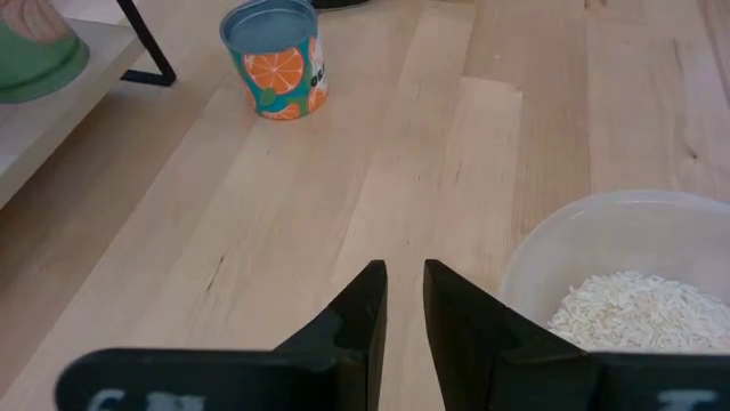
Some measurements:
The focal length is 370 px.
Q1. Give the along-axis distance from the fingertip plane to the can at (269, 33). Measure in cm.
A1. Roughly 17.9 cm ahead of the tips.

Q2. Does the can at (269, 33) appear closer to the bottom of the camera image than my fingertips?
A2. No.

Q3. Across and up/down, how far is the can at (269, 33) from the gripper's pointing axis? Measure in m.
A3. Move 0.078 m to the left and 0.083 m up.

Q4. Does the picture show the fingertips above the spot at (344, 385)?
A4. Yes.

